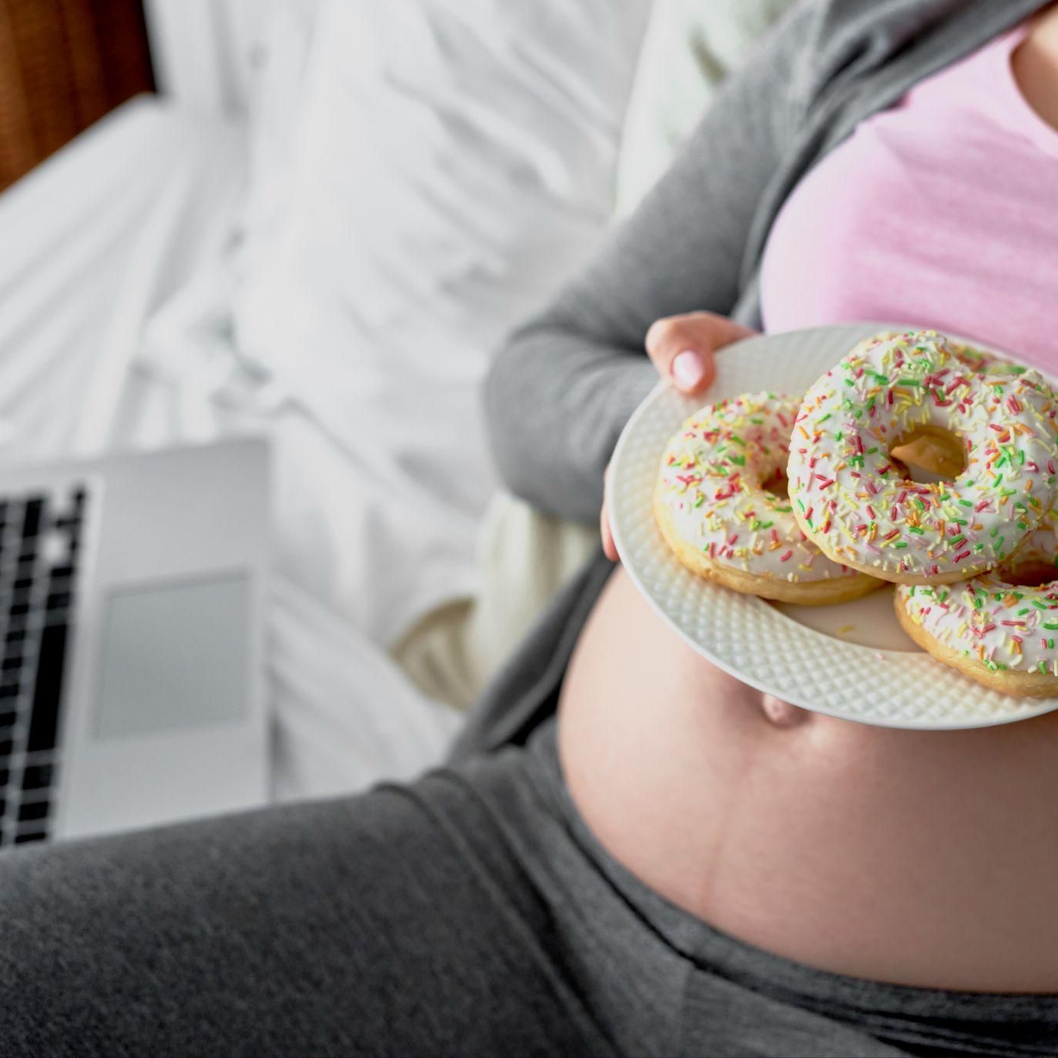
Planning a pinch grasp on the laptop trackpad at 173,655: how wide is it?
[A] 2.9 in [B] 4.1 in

B

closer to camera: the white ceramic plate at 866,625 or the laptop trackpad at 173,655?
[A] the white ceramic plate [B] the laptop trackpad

A

